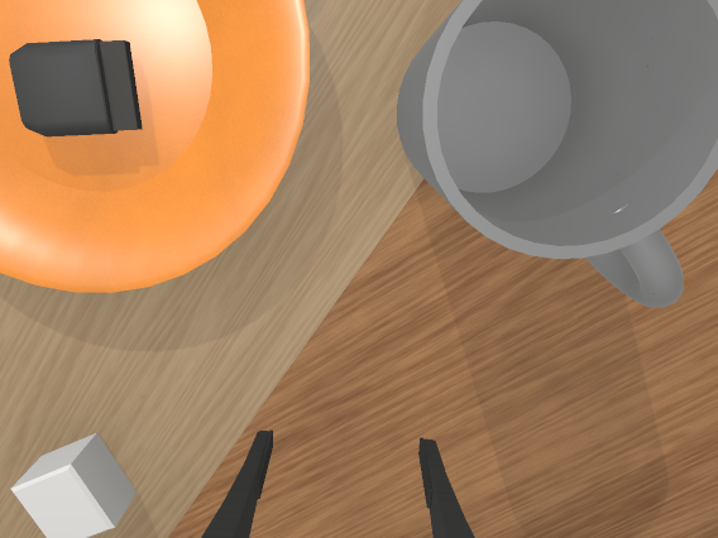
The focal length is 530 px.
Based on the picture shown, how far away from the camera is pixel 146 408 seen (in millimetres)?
233

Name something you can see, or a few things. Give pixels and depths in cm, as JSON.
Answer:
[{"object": "block", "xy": [75, 491], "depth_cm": 21.6}, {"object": "plate", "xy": [121, 183], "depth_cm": 20.2}, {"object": "mug", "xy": [579, 113], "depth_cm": 18.6}, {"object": "plug", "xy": [76, 87], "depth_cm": 18.2}]

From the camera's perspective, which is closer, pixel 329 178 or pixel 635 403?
pixel 329 178

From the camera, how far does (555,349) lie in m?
0.224

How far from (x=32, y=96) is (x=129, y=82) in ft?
0.112

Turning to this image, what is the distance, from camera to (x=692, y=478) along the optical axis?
0.241m

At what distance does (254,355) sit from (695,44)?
0.595 feet

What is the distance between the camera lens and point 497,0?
0.478 ft

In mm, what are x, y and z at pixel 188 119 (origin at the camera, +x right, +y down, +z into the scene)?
(-63, -55, 195)

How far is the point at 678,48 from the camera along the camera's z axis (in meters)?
0.124

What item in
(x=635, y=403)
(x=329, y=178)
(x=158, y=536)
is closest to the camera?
(x=329, y=178)

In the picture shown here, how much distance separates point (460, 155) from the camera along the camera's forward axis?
0.198 meters

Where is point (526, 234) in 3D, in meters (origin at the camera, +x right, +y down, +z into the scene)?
(0.040, -0.008, 0.129)

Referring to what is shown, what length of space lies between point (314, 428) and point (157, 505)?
3.40 inches

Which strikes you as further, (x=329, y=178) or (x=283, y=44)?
(x=329, y=178)

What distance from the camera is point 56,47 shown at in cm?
17.9

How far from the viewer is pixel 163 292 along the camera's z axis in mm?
218

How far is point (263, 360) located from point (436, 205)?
98mm
